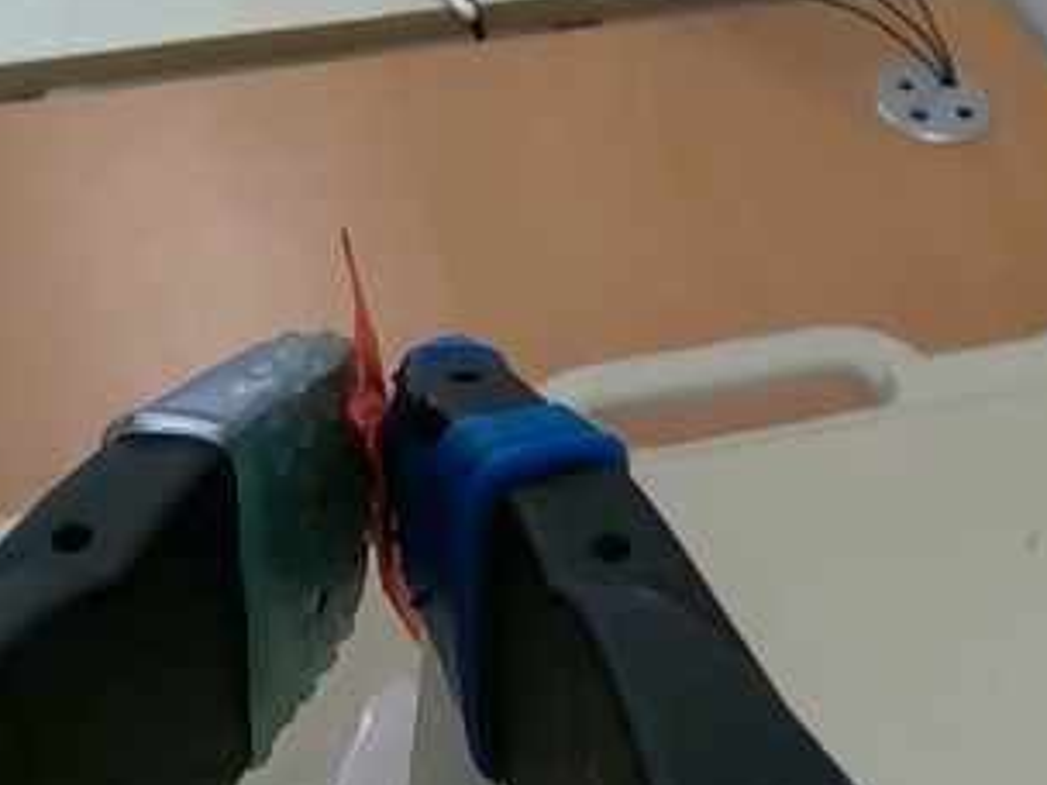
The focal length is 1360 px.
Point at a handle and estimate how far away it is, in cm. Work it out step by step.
Position in the image: (873, 363)
Endpoints: (555, 377), (916, 364)
Apparent size = √((916 − 555)² + (377 − 364)²) = 361 px
Real size ≈ 11.8 cm
Depth = focal length × real size / apparent size = 1360 × 11.8 / 361 = 44.5 cm
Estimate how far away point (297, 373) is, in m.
0.117
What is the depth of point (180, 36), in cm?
86.6
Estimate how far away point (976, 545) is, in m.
0.397
